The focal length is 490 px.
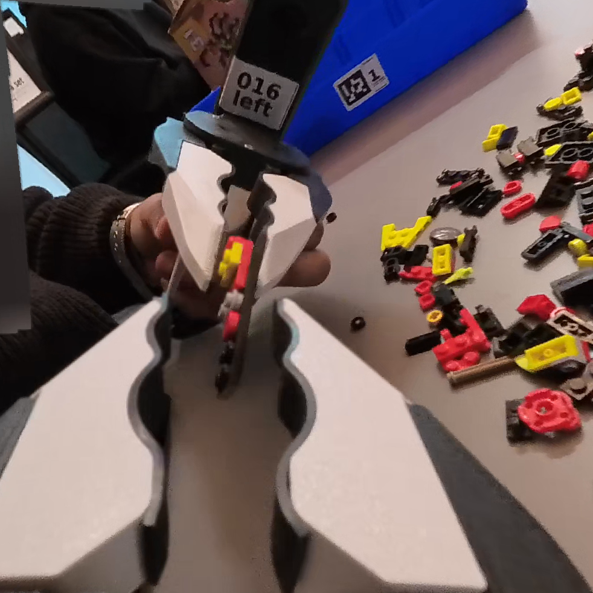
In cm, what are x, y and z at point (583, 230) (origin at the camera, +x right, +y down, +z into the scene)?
(11.9, -2.6, 23.2)

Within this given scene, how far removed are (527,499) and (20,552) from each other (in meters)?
0.16

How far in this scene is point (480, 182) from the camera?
0.986 ft

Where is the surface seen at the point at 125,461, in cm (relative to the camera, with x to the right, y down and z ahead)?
(-2.8, 2.7, 7.4)

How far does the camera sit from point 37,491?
0.218ft

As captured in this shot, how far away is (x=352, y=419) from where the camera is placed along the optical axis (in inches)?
3.51

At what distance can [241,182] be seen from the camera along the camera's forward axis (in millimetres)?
262

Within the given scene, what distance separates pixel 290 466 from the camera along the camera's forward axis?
0.08 m

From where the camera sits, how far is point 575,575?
0.219ft

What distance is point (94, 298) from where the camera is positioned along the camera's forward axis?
1.206ft

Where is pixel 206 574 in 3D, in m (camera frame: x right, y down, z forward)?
(-0.042, 0.129, 0.209)

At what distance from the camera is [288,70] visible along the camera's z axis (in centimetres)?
27.1

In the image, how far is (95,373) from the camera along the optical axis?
0.307 ft
